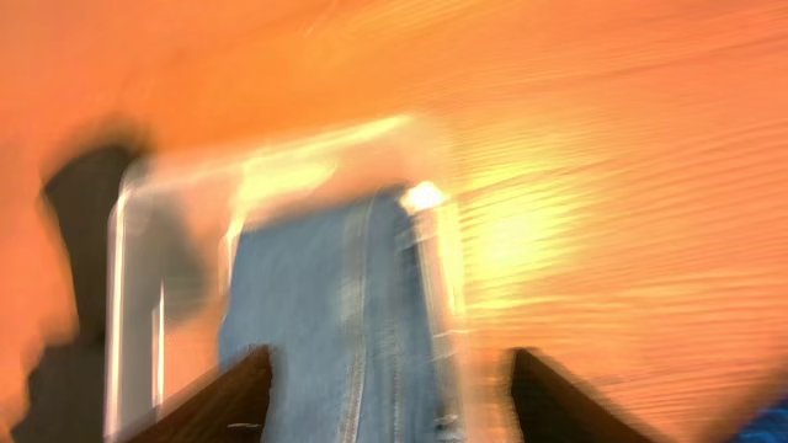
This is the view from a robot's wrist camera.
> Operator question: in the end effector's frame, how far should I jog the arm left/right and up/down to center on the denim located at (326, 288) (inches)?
Left: 2.3 inches; down: 5.4 inches.
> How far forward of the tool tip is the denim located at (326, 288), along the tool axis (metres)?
0.234 metres.
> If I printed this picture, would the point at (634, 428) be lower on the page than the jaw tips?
Yes.
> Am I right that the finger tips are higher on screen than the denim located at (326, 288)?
No.
